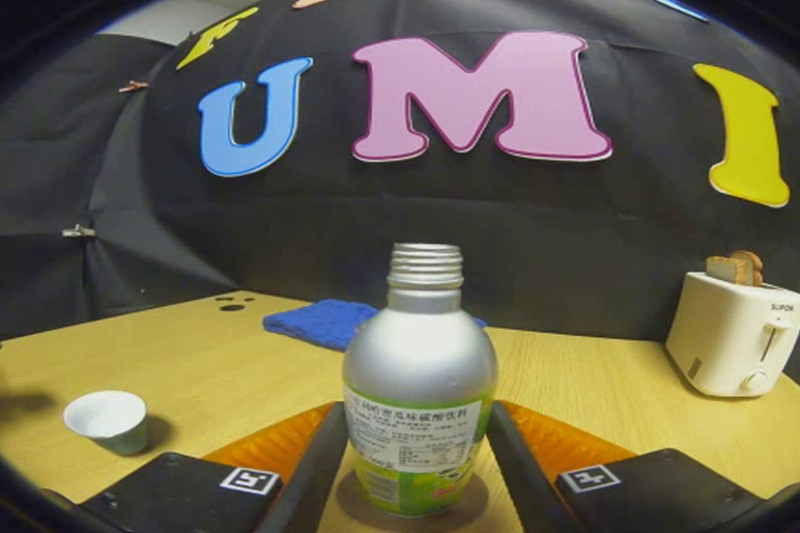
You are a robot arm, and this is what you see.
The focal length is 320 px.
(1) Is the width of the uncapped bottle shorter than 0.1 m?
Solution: Yes
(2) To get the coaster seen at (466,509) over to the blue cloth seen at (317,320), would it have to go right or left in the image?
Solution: Left
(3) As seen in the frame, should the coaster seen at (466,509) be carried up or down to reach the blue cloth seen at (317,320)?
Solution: Up
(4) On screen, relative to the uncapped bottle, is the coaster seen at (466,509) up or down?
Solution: Down
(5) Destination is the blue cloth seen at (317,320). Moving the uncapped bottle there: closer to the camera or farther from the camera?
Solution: Farther
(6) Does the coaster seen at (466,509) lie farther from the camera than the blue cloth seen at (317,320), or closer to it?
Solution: Closer
